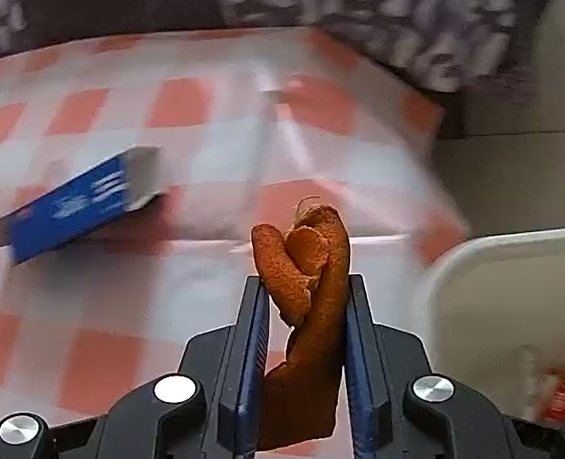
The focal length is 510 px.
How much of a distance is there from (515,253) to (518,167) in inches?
14.23

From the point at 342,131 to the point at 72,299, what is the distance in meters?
0.226

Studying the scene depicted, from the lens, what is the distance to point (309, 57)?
0.413m

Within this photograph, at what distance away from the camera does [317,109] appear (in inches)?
14.60

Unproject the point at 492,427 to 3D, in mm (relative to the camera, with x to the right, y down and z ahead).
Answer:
(30, 30, 67)

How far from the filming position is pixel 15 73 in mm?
525

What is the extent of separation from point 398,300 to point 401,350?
0.178 meters

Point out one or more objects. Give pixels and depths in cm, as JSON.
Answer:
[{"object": "orange peel", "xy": [308, 298], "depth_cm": 10.6}, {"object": "blue box", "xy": [81, 211], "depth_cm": 30.4}]

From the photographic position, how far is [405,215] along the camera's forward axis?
11.74 inches

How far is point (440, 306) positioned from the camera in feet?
0.868

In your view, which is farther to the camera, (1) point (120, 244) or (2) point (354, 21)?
(2) point (354, 21)

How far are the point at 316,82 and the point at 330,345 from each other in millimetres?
316

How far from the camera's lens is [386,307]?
0.871 ft

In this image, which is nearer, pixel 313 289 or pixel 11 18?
pixel 313 289

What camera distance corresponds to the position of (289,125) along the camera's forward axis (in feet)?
1.188

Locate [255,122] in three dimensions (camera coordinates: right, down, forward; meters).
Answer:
(-0.020, -0.078, 0.368)

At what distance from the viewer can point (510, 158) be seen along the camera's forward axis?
0.582 m

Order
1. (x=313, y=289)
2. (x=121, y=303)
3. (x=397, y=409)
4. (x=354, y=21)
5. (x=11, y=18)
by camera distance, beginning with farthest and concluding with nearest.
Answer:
(x=11, y=18)
(x=354, y=21)
(x=121, y=303)
(x=313, y=289)
(x=397, y=409)
